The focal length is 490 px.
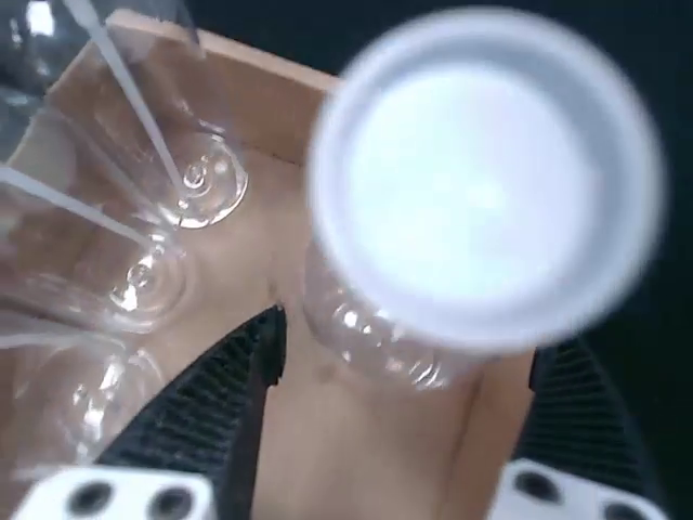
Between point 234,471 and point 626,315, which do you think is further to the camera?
point 626,315

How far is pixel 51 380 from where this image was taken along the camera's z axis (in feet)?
0.560

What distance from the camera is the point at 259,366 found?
0.110 metres

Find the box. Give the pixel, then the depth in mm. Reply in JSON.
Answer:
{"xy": [271, 65], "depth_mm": 151}

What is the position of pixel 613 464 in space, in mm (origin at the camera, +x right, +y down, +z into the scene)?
(44, 34, 80)

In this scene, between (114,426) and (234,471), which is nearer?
(234,471)

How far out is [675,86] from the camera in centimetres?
19.0

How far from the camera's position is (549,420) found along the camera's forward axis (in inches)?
3.54

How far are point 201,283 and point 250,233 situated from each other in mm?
25

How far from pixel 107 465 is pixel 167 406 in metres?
0.015

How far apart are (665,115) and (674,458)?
12.3cm

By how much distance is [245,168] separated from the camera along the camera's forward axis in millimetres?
186

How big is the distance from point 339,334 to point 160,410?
84 mm

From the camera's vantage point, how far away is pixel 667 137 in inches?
7.24

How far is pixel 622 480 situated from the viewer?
7.7 centimetres

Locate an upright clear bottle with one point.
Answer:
(369, 335)

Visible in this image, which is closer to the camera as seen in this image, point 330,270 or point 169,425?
point 169,425

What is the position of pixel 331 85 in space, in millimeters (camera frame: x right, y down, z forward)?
(-3, -52, 150)

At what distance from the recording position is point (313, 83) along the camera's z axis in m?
0.150
